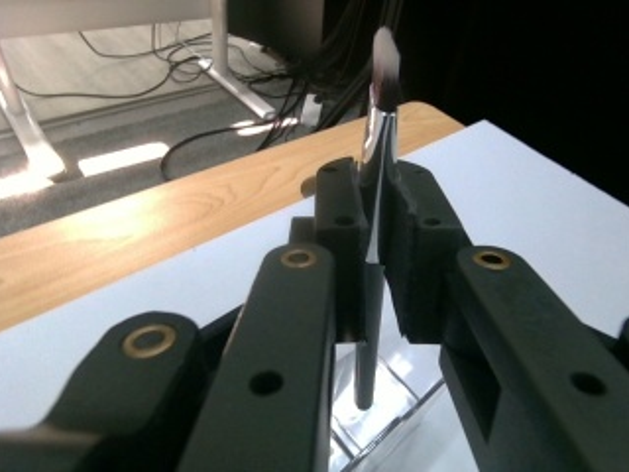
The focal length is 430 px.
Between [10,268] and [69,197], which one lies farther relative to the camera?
[69,197]

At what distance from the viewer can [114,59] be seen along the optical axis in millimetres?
1892

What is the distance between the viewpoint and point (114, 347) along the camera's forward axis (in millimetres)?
63

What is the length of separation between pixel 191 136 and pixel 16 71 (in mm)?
756

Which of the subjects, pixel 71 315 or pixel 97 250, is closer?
pixel 71 315

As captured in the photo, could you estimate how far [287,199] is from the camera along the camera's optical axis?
1.315 feet

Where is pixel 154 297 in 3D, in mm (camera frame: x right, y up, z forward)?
(-103, -40, 284)

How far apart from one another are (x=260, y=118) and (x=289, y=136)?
0.161 m

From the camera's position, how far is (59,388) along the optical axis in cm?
23.7

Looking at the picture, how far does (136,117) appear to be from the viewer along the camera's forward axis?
1.609m

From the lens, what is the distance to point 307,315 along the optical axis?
6.6 centimetres

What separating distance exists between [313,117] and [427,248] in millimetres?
1781

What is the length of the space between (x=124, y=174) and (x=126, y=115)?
13.92 inches

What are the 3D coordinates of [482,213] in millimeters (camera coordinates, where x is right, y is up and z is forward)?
(158, 21, 388)

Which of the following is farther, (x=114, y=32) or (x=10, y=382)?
(x=114, y=32)

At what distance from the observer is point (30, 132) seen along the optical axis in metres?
1.393

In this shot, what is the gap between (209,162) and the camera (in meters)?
1.475
